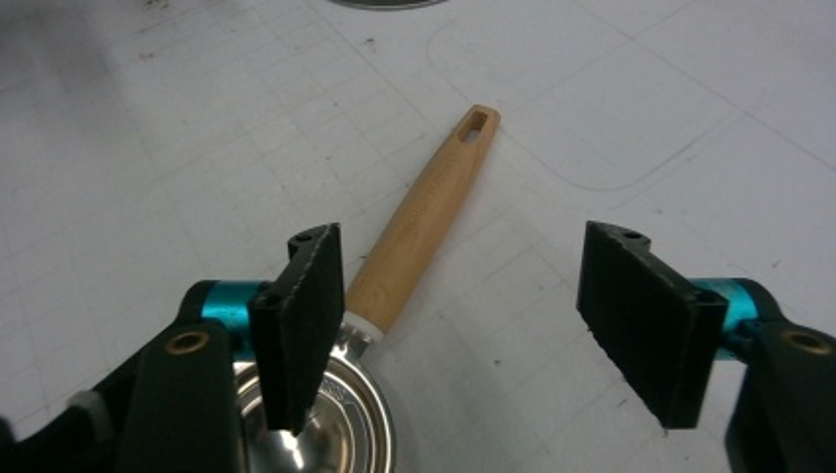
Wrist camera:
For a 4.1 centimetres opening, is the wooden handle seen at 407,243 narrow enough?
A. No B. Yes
B
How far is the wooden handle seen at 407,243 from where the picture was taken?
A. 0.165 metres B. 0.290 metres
A
